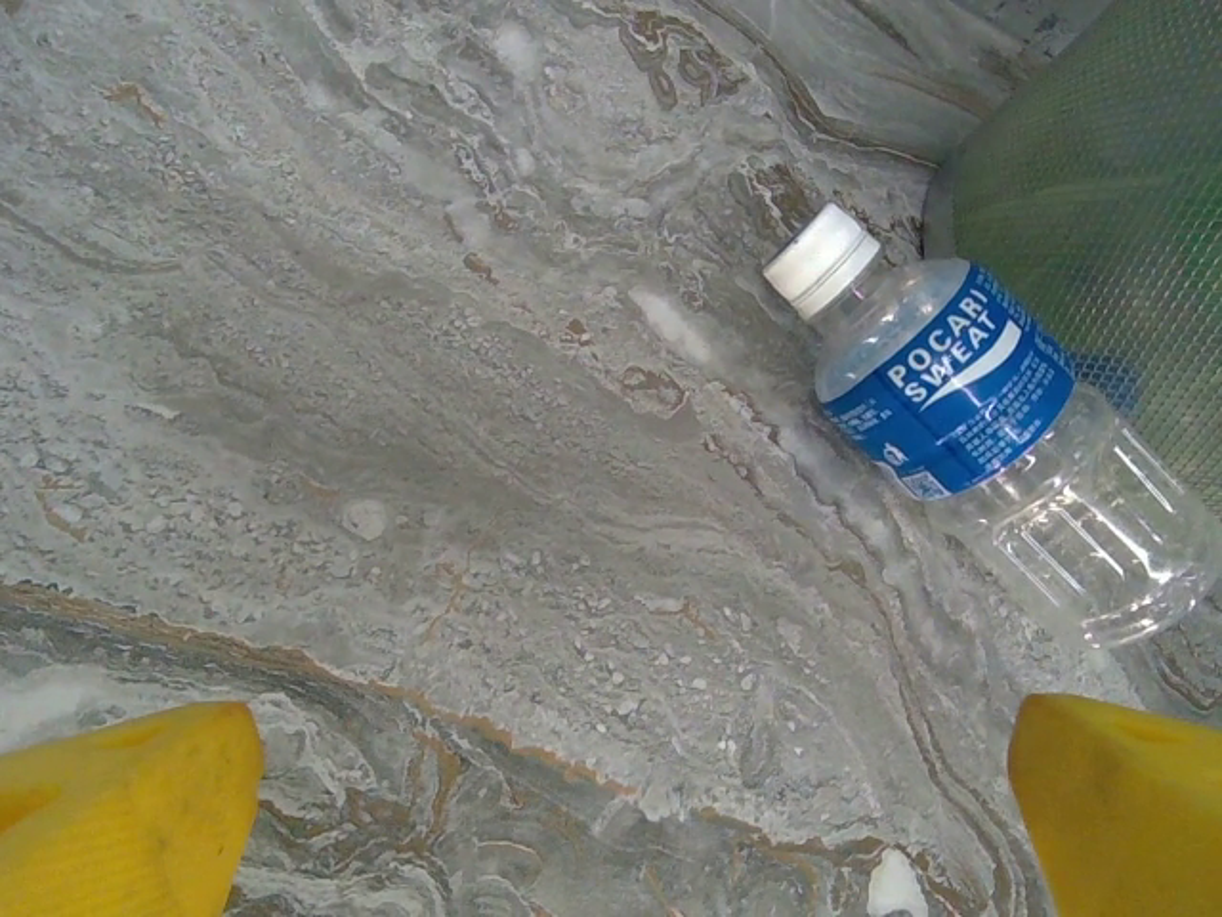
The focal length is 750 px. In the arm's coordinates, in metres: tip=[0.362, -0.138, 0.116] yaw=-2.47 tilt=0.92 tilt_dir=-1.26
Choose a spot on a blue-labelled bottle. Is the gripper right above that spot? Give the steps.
Blue-labelled bottle: at (976, 421)
Where the gripper would land: (452, 755)
Gap right in the image ~ 0.127 m
Gap up in the image ~ 0.088 m
Image right, in the arm's axes = (cos(yaw), sin(yaw)) = (cos(-2.47), sin(-2.47)) = (-0.783, -0.622)
Image up, in the arm's axes = (-sin(yaw), cos(yaw)) = (0.622, -0.783)
Move = gap right * image right + gap up * image up = 0.127 * (-0.783, -0.622) + 0.088 * (0.622, -0.783) = (-0.045, -0.148) m
New position = tip + move = (0.362, -0.138) + (-0.045, -0.148) = (0.317, -0.286) m
Distance to move = sqrt((-0.045)**2 + (-0.148)**2) = 0.155 m
Lined up (within 0.02 m)? 0.155 >= 0.02, so no
